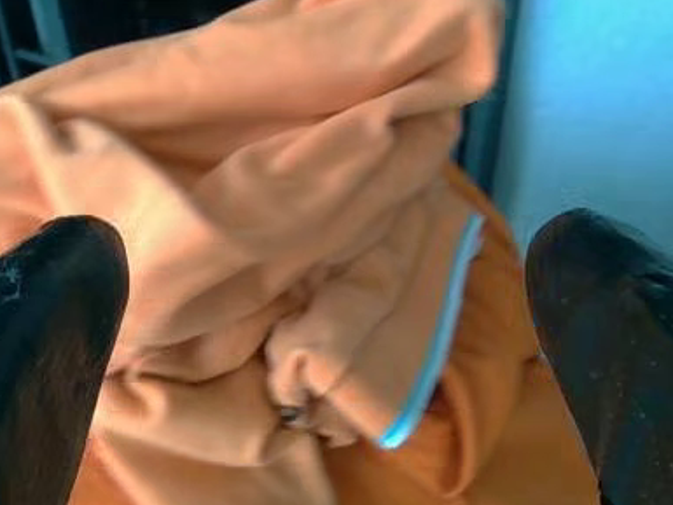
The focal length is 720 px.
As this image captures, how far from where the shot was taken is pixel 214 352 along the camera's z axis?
0.186 metres

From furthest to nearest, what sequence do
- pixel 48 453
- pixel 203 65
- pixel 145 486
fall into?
1. pixel 203 65
2. pixel 145 486
3. pixel 48 453

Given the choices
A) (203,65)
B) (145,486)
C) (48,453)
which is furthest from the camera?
(203,65)

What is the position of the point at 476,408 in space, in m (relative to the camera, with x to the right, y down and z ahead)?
(0.046, 0.051, 0.243)

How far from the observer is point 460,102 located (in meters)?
0.242

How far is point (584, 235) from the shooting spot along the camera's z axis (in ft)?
0.306

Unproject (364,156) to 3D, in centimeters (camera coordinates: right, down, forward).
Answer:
(0.8, -3.0, 21.8)

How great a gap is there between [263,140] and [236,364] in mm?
66

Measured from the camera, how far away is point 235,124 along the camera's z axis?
0.222 m

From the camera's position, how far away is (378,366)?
189 millimetres

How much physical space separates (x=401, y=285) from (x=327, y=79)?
0.070 meters

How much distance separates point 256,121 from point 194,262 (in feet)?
0.232

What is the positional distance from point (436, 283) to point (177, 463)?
0.334 ft

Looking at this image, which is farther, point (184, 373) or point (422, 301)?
point (422, 301)

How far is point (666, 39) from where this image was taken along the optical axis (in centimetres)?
70.6

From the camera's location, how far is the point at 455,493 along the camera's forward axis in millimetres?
233

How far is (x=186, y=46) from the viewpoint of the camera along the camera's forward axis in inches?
8.74

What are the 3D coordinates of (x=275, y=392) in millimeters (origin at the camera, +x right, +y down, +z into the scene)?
(-16, 36, 188)

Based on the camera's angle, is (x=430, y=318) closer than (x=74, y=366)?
No

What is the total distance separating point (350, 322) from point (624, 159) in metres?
0.670

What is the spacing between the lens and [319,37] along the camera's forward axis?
224 mm

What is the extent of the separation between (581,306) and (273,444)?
0.120 meters

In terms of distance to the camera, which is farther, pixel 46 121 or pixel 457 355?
pixel 457 355
